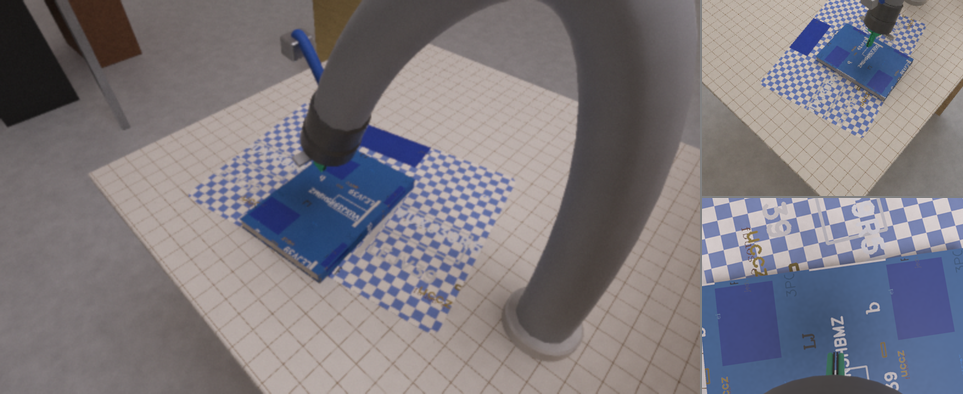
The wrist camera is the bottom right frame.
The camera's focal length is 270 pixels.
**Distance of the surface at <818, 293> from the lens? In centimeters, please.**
22.7 centimeters

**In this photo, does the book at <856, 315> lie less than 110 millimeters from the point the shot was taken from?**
No

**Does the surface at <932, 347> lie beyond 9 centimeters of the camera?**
Yes

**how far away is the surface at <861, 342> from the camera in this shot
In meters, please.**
0.222 meters

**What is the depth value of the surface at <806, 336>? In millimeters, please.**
224 millimeters

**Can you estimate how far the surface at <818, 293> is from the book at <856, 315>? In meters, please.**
0.037 meters

